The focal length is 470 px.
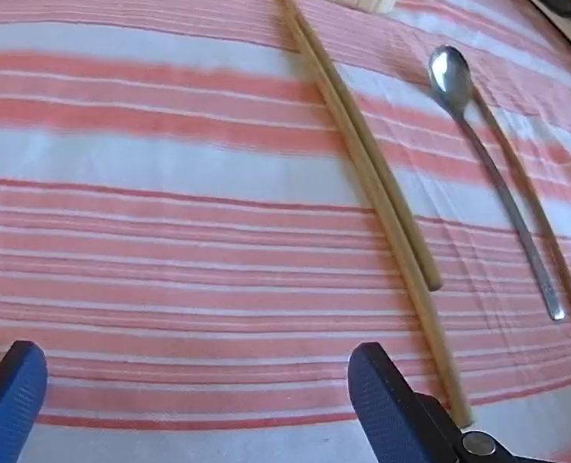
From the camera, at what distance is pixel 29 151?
152mm

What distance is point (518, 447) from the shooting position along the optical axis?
0.495ft

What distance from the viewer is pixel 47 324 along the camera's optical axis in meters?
0.121

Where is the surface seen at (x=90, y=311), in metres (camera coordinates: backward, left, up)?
(-0.128, 0.057, -0.024)

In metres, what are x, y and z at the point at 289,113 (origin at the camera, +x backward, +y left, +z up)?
(-0.213, -0.003, 0.055)

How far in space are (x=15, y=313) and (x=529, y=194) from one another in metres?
0.265

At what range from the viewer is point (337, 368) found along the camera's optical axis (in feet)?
0.479

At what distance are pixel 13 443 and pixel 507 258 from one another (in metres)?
0.214

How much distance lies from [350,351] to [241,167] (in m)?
0.082

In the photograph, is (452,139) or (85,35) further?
(452,139)

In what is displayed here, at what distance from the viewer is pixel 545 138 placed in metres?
0.307

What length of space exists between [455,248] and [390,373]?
0.111 m

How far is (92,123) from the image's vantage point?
0.558ft

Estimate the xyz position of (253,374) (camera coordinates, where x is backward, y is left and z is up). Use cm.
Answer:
(-13.5, 0.9, -4.3)

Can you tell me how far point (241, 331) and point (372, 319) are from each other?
4.9 cm

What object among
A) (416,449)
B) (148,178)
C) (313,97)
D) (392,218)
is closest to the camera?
(416,449)

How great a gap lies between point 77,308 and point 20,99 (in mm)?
98

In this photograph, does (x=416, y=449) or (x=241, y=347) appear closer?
(x=416, y=449)

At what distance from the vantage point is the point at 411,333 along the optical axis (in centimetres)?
16.4

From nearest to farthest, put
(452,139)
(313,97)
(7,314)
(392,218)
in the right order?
(7,314) < (392,218) < (313,97) < (452,139)

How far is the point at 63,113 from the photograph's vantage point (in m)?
0.168

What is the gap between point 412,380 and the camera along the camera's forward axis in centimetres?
15.3

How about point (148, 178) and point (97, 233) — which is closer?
point (97, 233)
